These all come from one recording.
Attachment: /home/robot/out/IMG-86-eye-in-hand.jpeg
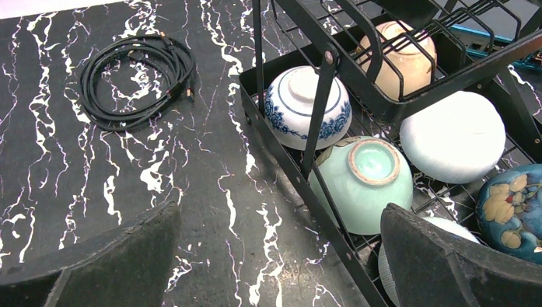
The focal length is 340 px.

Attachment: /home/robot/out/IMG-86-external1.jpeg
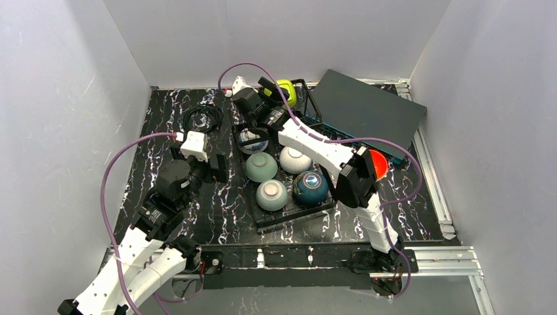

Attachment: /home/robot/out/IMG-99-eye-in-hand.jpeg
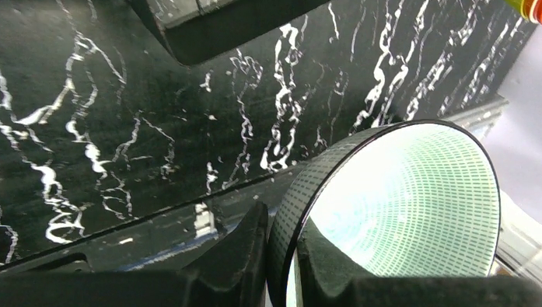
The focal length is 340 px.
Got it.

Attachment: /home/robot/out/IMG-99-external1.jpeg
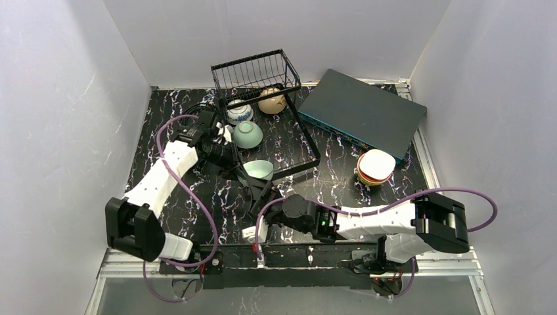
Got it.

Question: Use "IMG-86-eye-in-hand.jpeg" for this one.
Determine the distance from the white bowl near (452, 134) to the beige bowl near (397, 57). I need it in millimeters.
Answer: 118 mm.

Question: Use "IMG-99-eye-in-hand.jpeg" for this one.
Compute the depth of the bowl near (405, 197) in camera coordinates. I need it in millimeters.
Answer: 156 mm.

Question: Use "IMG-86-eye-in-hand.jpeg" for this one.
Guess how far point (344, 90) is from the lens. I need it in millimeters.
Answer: 412 mm.

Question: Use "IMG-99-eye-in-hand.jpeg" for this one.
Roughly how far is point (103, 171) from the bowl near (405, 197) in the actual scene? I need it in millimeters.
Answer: 230 mm.

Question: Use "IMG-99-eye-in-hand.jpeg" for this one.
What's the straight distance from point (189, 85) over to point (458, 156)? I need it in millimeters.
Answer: 200 mm.

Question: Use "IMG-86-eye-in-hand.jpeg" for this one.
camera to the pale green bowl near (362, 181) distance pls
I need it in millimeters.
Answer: 328 mm.

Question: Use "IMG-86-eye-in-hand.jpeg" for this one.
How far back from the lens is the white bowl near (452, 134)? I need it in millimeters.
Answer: 356 mm.

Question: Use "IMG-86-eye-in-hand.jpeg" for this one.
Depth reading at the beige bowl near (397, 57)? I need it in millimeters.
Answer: 408 mm.

